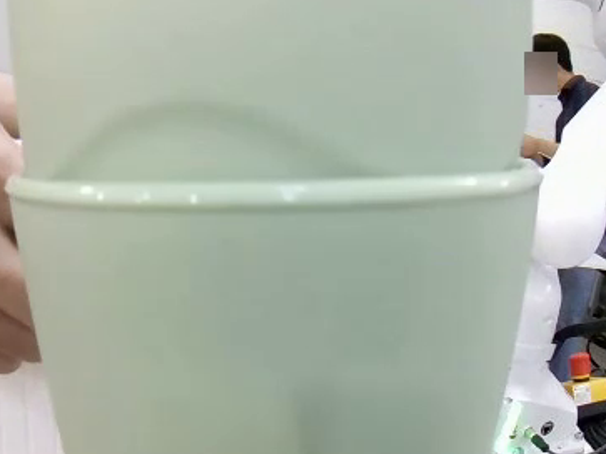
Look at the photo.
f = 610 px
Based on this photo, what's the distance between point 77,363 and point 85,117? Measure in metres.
About 0.030 metres.

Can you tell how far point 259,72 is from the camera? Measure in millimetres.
58 millimetres or so.

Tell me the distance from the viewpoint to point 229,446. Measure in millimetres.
66 millimetres from the camera.

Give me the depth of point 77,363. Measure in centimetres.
I'd estimate 6.8 centimetres.

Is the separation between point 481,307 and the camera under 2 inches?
Nope.

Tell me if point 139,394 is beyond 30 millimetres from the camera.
Yep.

